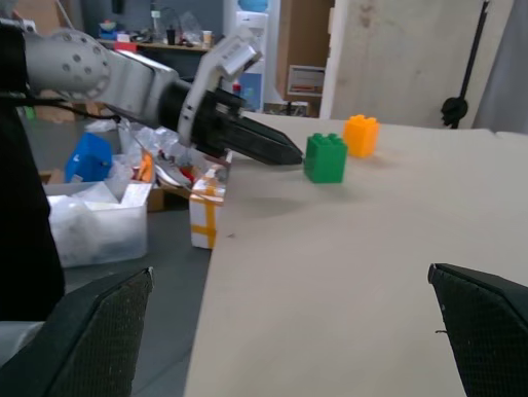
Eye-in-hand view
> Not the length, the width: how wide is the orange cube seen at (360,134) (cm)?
3.9 cm
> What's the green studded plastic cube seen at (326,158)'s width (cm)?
4.0 cm
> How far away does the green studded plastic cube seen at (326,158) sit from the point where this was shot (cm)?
38.7 cm
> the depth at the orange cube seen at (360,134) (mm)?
477 mm
